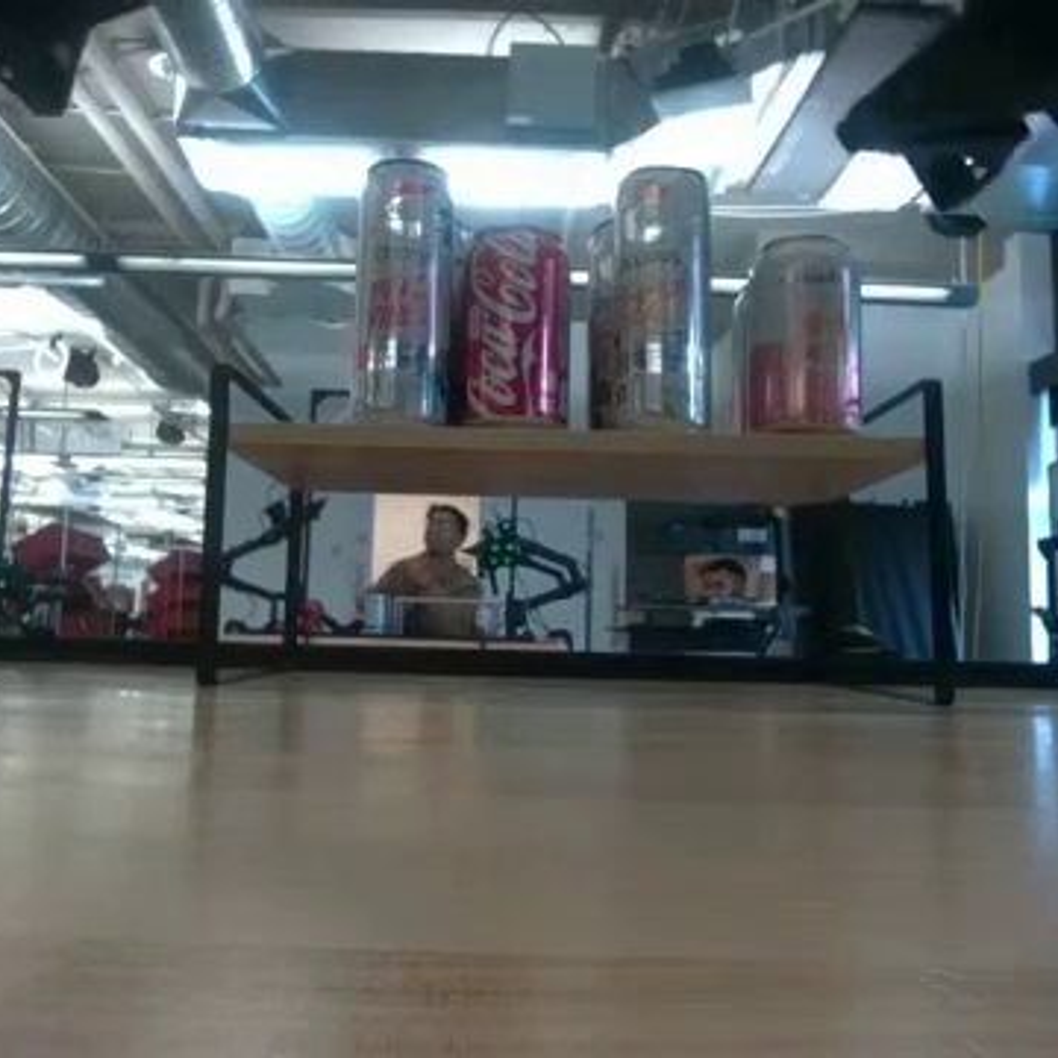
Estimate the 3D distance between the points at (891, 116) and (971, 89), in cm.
2.7
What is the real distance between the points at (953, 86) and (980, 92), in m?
0.009
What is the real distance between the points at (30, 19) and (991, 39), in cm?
35.9
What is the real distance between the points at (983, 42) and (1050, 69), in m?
0.03
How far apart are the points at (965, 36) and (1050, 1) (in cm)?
2.6
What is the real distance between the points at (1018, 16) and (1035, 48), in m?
0.01
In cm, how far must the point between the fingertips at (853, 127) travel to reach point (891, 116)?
1.3
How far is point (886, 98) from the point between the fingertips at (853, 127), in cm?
1.4
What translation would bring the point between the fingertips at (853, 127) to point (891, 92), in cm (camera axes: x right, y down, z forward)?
1.0, -0.9, -0.8
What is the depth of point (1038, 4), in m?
0.33
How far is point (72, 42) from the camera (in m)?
0.44
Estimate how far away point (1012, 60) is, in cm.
33.6
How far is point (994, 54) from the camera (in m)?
0.34
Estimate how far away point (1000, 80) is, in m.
0.33
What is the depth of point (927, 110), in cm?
33.7
